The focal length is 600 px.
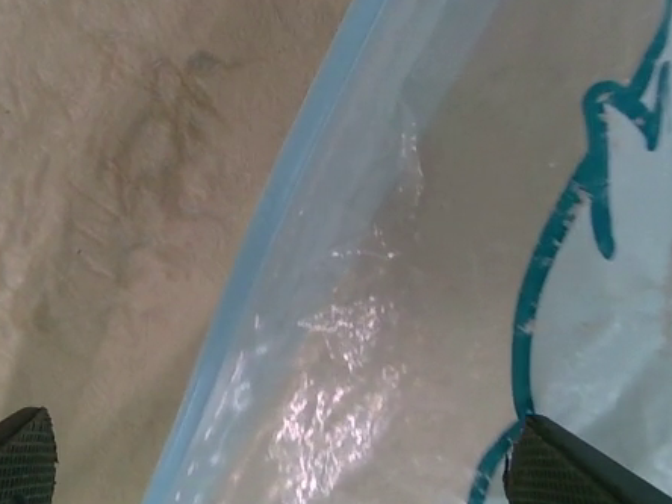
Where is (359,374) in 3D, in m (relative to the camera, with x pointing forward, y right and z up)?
(0.148, 0.005, -0.030)

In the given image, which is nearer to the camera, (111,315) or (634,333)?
(111,315)

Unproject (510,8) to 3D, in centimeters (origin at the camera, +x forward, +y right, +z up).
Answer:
(11.0, 3.1, 4.4)

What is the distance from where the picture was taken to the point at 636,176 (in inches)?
5.15

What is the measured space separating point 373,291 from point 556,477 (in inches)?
2.40

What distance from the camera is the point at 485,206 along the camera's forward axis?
13.0 centimetres

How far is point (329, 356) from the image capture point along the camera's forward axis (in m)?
0.144

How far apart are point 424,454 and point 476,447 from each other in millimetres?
14

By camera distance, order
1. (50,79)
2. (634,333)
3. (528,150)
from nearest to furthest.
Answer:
(50,79)
(528,150)
(634,333)

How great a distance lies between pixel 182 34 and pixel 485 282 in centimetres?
8.4

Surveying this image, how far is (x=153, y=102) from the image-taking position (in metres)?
0.108

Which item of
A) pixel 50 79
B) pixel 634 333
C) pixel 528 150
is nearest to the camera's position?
pixel 50 79

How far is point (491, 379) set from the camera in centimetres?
15.4

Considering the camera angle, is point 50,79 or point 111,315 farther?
point 111,315

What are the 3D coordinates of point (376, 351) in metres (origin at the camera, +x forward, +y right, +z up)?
(0.145, 0.009, -0.024)

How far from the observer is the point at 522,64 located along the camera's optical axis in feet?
0.378

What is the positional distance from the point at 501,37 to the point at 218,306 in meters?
0.080

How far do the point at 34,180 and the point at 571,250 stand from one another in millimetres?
116

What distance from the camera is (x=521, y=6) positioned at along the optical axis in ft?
0.361

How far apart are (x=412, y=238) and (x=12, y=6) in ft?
0.291

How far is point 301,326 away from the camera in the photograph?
0.455 ft

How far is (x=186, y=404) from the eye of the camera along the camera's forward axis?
0.478 feet
